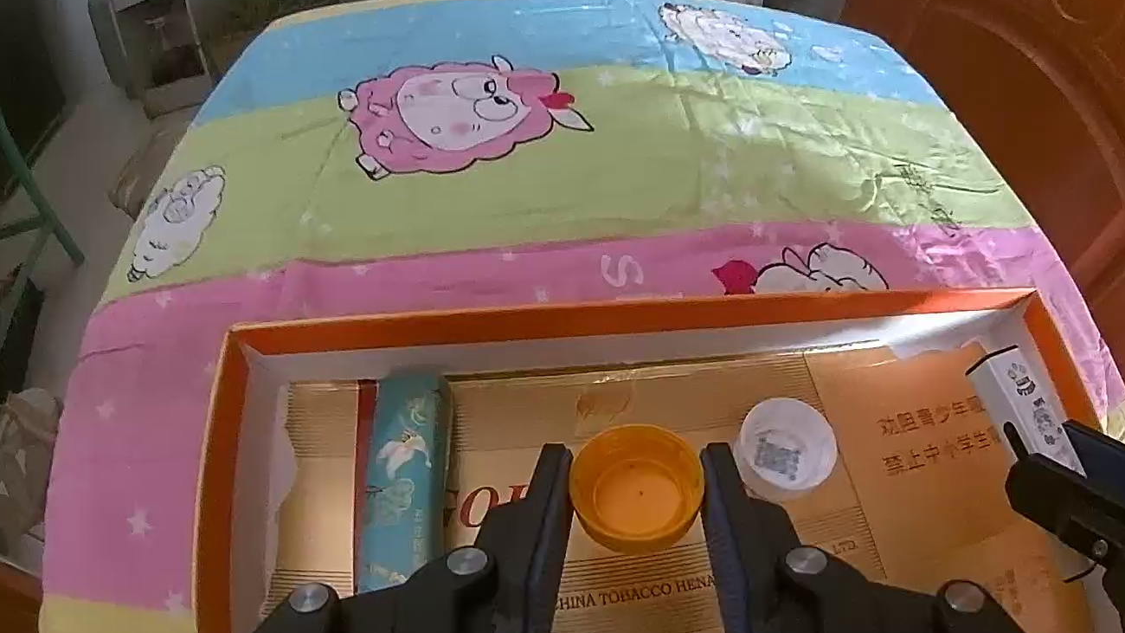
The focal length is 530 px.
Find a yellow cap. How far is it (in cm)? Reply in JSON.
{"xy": [639, 499], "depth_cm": 12.0}
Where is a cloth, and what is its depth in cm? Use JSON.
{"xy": [608, 149], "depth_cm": 23.5}
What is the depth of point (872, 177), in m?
0.263
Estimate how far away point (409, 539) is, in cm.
11.5
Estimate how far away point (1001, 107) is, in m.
0.513
